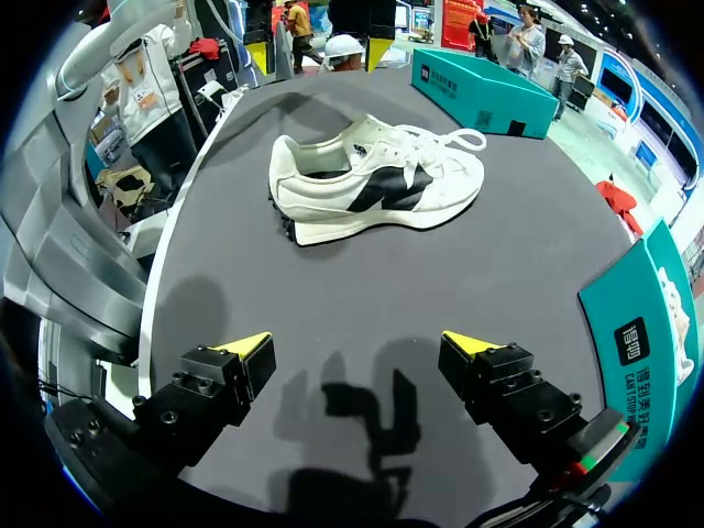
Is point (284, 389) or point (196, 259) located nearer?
point (284, 389)

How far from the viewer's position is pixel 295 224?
0.264 metres

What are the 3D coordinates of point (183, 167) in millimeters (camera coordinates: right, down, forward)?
(-1004, -505, 1027)

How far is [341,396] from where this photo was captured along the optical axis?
0.633 feet

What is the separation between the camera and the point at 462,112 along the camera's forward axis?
42.1cm

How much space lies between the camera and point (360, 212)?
259 mm

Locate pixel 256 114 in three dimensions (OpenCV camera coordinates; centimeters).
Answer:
(-28.5, -40.5, 55.0)

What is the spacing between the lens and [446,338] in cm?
10.1

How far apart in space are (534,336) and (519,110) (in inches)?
19.74

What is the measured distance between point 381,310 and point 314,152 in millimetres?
189

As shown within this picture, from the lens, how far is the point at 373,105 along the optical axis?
1.684 feet

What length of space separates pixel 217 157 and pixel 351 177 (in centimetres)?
40.9

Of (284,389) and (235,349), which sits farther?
(284,389)

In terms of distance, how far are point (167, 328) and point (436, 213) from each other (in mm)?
393

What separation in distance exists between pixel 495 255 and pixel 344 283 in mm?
196

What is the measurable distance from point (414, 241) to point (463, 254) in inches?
2.58

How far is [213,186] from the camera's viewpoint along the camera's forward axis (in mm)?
378

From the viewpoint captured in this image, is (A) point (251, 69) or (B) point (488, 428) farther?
(A) point (251, 69)

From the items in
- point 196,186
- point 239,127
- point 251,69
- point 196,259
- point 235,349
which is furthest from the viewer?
point 251,69

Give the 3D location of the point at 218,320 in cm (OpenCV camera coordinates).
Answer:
(-16.4, 8.0, 23.9)

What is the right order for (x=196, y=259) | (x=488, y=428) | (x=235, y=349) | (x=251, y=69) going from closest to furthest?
1. (x=235, y=349)
2. (x=488, y=428)
3. (x=196, y=259)
4. (x=251, y=69)

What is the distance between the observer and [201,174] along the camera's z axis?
410 millimetres

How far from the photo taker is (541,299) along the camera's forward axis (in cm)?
22.4
